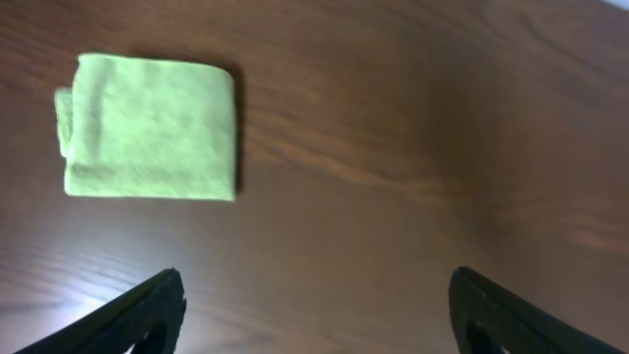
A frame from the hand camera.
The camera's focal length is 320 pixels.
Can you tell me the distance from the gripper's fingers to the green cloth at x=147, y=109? Around 25.5cm to the green cloth at x=147, y=109.
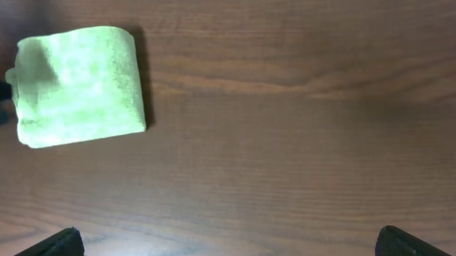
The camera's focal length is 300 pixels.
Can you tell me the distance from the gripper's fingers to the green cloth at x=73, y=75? Around 32.3cm to the green cloth at x=73, y=75.
